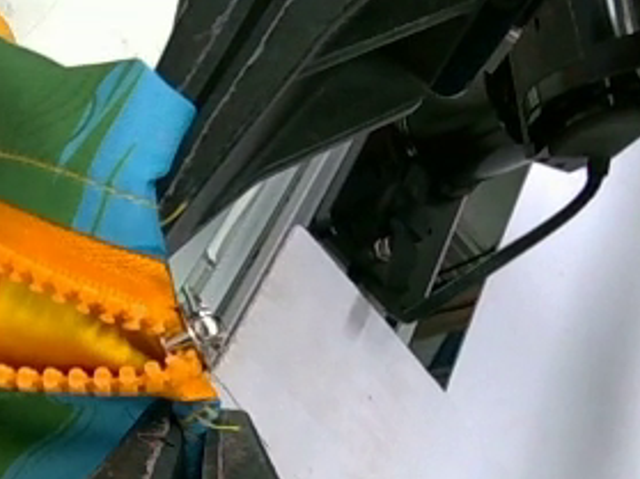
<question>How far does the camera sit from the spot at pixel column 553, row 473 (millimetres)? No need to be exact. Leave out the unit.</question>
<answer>503</answer>
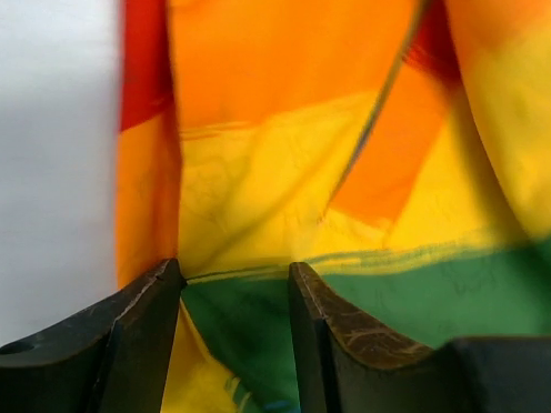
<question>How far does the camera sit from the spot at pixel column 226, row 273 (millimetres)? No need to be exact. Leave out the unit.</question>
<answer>148</answer>
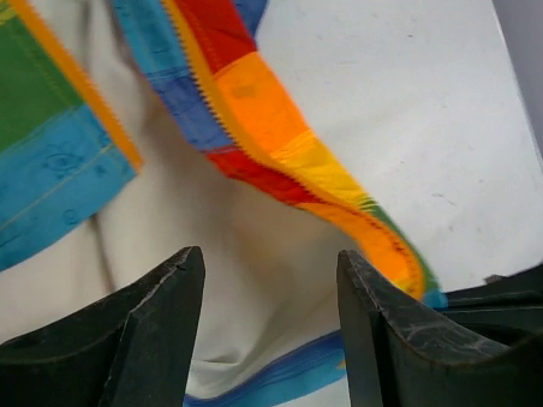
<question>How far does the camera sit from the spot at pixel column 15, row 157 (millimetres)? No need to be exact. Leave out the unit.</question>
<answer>217</answer>
